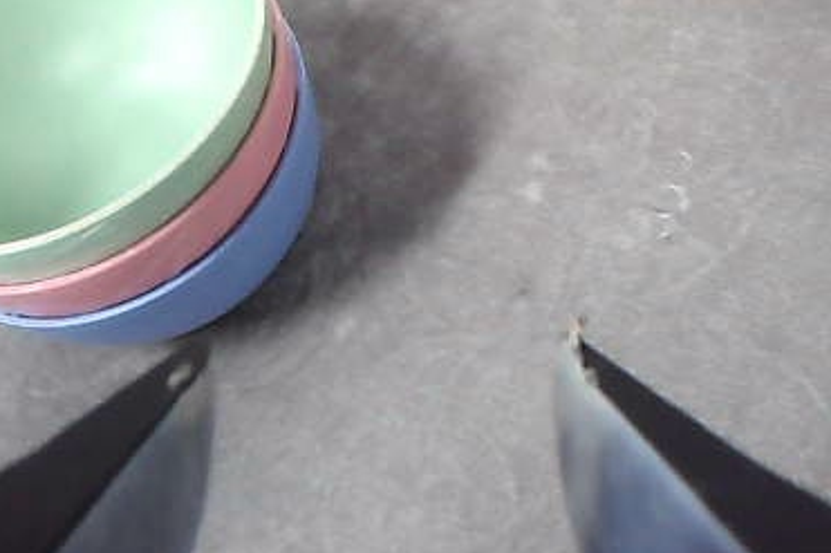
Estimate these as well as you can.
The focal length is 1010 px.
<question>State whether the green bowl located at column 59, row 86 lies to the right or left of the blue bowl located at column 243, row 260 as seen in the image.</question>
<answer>left</answer>
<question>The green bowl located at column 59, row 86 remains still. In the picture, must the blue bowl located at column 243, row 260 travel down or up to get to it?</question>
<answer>up</answer>
